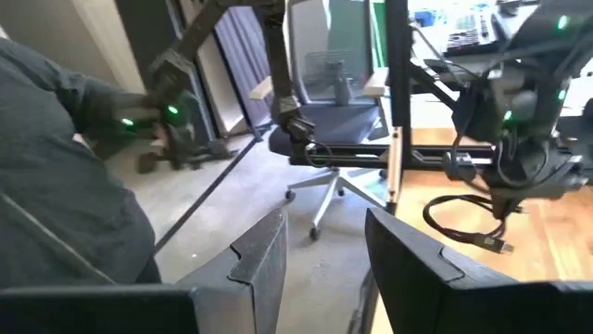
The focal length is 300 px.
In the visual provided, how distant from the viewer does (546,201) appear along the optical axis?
0.512m

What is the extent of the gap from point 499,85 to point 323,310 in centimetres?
126.3

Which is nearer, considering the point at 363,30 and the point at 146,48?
the point at 363,30

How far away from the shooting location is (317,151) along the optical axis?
2.547ft

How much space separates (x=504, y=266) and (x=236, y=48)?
2691mm

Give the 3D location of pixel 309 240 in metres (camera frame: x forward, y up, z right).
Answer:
(1.691, -0.412, 0.044)

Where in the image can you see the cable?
(484, 241)

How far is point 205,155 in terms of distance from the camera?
2946 millimetres

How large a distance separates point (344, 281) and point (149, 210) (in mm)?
1677

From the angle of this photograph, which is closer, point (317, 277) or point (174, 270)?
point (317, 277)

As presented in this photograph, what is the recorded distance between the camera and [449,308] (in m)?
0.057

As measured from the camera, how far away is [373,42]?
1.429m

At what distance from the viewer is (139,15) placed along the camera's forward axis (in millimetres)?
2357

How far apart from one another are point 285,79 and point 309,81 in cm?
114.7

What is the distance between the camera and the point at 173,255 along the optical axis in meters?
1.856

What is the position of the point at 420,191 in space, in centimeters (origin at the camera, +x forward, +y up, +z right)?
(60.3, -4.8, 23.7)

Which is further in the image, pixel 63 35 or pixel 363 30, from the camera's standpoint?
pixel 63 35

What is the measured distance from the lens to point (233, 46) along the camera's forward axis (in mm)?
2641
